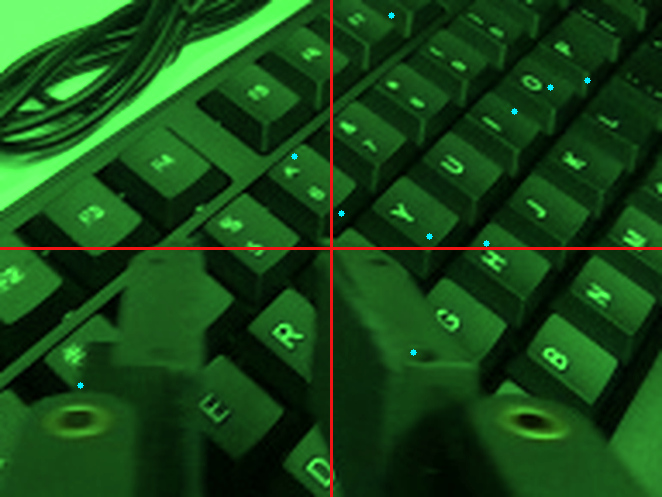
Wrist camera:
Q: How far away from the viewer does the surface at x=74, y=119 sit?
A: 0.165 meters
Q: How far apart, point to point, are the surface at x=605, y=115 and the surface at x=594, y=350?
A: 0.066 meters
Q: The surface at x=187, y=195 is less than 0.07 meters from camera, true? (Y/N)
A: N
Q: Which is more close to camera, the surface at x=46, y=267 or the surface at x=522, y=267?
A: the surface at x=46, y=267
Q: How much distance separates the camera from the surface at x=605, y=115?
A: 0.188 meters
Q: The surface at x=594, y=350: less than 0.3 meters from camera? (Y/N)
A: Y
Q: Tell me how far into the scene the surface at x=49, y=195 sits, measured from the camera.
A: 0.134 meters
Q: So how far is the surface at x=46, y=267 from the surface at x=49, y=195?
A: 0.019 meters
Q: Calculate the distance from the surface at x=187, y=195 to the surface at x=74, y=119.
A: 0.045 meters
